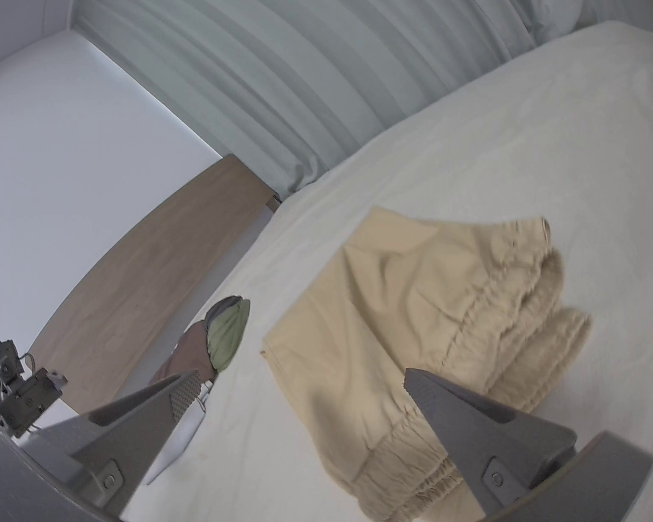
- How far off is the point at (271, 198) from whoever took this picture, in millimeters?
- approx. 1325 millimeters
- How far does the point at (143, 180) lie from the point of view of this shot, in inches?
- approx. 34.1 inches
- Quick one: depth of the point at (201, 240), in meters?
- approx. 0.958 meters
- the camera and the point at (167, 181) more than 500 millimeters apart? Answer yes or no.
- yes
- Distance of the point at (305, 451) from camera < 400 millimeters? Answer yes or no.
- yes
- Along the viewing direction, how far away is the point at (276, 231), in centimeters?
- approx. 86.1 centimeters
